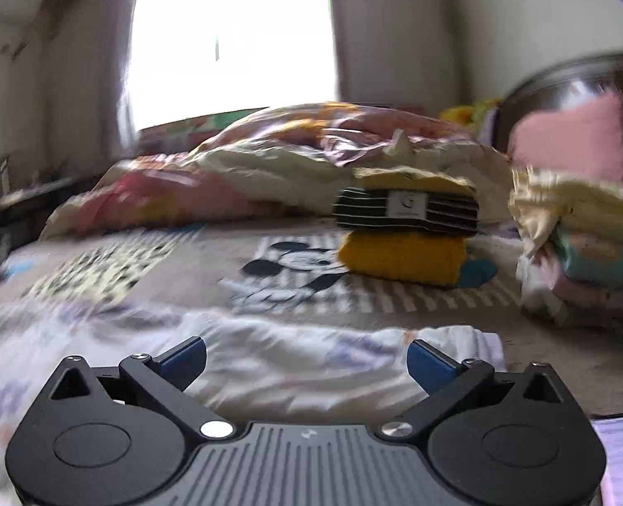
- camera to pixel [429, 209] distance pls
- 0.341 m, roughly.
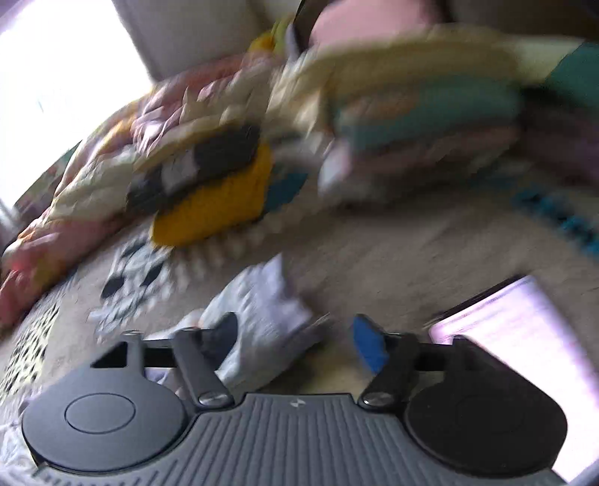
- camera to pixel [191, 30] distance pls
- 1.169 m, roughly.
